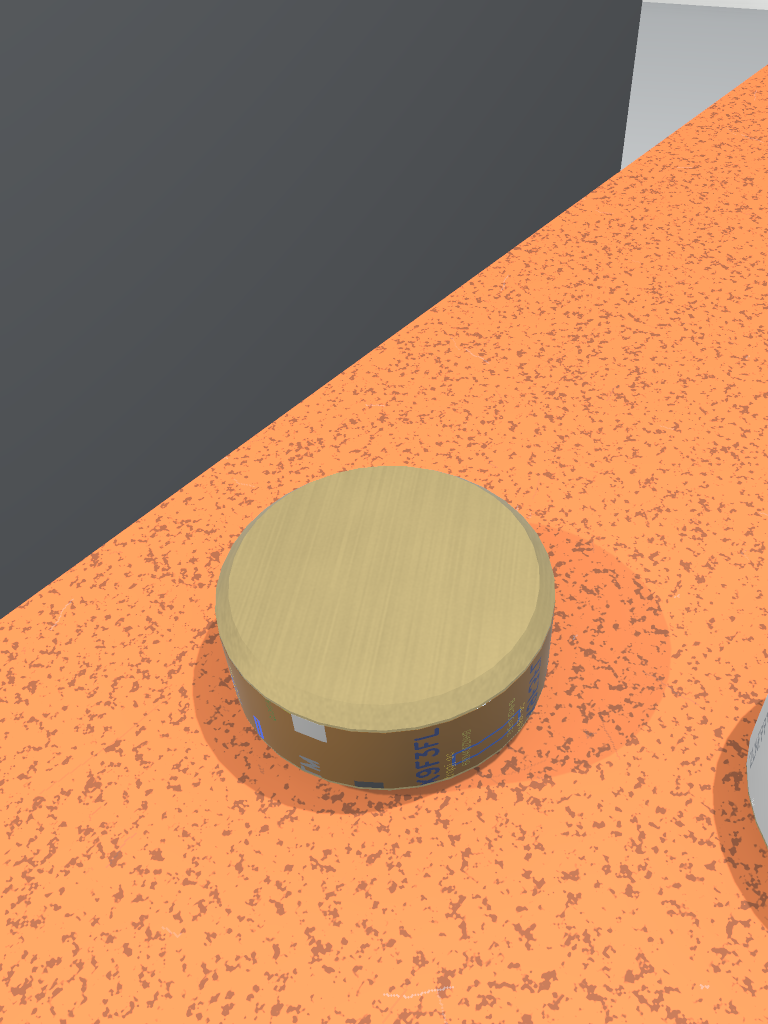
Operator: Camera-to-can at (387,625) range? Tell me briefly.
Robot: About 22.8 cm.
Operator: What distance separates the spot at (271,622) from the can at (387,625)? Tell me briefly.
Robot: ~2.8 cm
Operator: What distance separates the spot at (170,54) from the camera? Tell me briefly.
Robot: I'd say 54.1 cm.
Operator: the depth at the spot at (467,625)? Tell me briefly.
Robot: Estimated at 22.6 cm.
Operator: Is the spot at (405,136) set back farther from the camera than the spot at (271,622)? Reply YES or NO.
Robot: YES
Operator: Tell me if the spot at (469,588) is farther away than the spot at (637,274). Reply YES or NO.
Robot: NO
